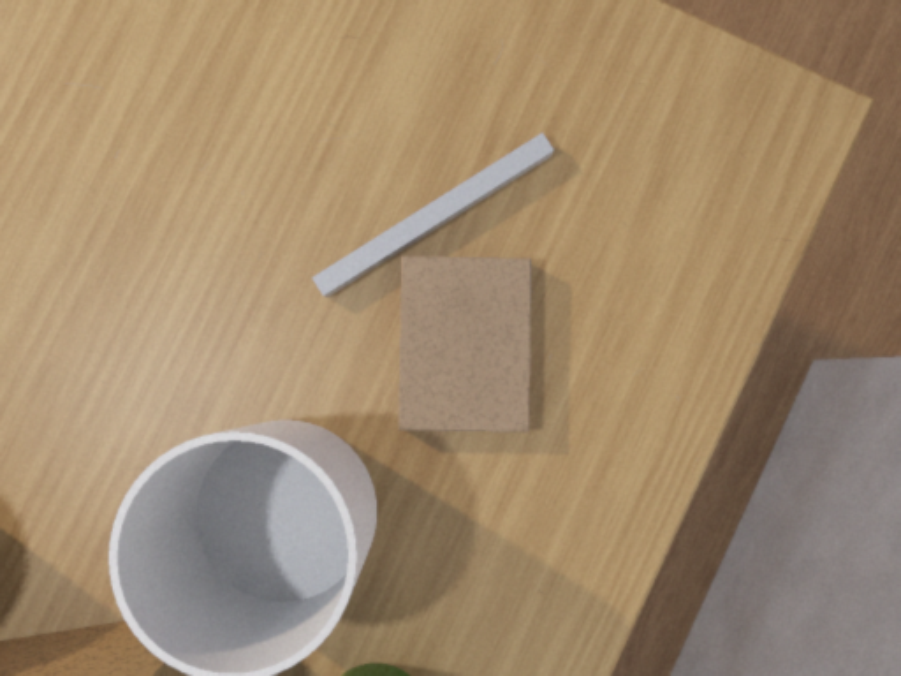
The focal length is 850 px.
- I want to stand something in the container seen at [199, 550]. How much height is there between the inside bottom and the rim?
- 91 millimetres.
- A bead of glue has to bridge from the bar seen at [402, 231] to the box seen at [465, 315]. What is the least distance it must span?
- 4 millimetres.
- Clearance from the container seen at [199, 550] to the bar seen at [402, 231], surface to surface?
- 58 millimetres.
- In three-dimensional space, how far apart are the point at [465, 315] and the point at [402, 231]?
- 49 millimetres.
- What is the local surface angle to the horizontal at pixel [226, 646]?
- 90 degrees.
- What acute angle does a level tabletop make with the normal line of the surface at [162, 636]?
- 1 degree.
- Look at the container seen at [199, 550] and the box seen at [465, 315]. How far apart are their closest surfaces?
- 23 millimetres.
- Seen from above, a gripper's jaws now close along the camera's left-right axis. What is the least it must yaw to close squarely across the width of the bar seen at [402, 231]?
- 54 degrees.
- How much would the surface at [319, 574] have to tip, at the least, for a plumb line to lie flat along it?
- 90 degrees.
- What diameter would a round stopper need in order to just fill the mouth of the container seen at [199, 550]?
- 81 millimetres.
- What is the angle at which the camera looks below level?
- 88 degrees.
